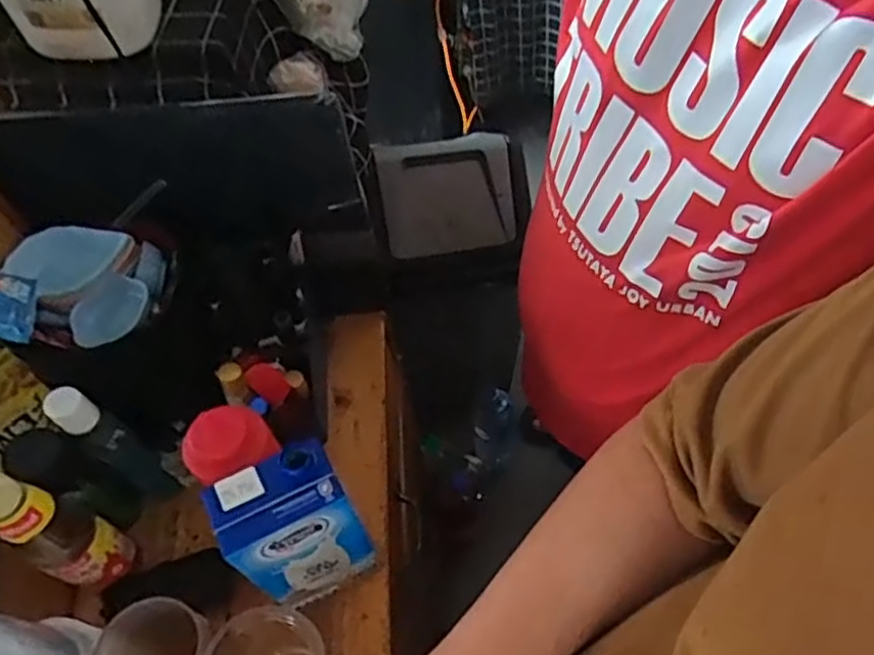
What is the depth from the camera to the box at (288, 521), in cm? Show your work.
Edges: (252, 466), (321, 596)
True size across the line of sight ~ 12.4 cm
Size in pixels = sqrt((321 - 252)**2 + (596 - 466)**2) = 147 px
Focal length ~ 720 px
Depth = focal length * true size / size in pixels = 720 * 12.4 / 147 = 60.7 cm
